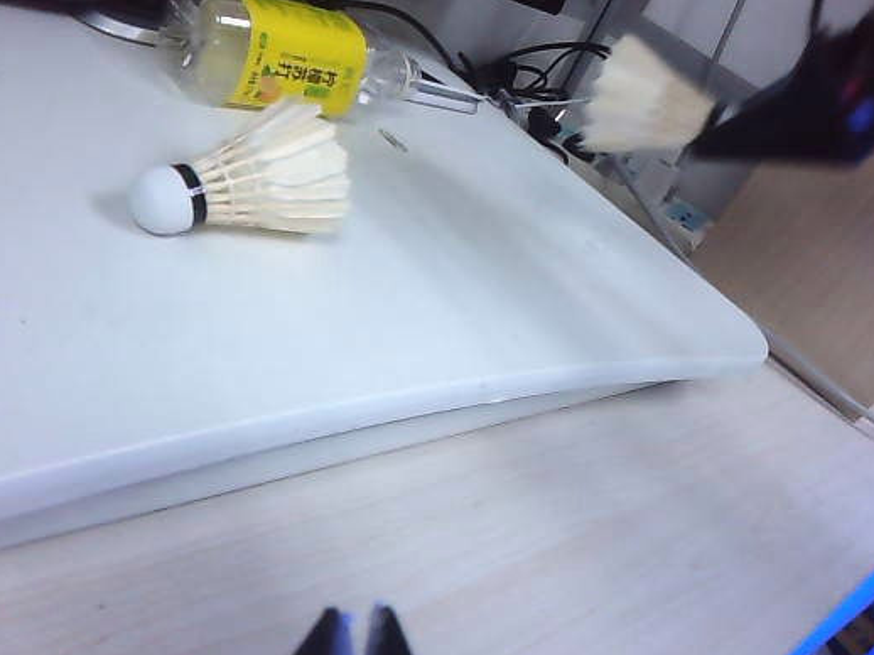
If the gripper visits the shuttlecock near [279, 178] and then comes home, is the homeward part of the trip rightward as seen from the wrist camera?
yes
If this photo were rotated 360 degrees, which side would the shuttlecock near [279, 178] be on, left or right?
left
